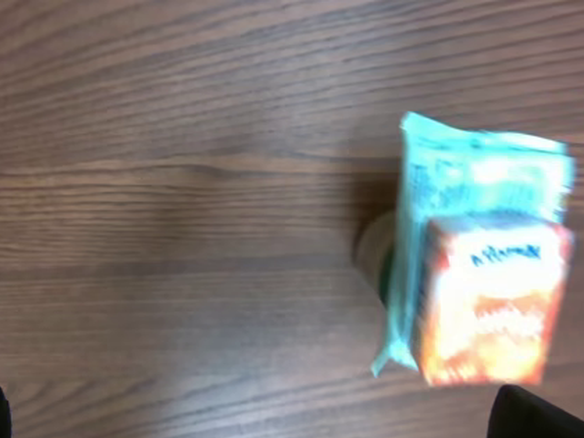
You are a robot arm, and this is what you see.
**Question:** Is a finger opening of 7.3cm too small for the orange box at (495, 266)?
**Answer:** No.

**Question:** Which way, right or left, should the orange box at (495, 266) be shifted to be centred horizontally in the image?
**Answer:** Left.

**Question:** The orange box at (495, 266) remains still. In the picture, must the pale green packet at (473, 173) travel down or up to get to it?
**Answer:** Down.

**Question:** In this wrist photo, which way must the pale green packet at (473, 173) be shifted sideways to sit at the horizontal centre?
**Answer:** Left.

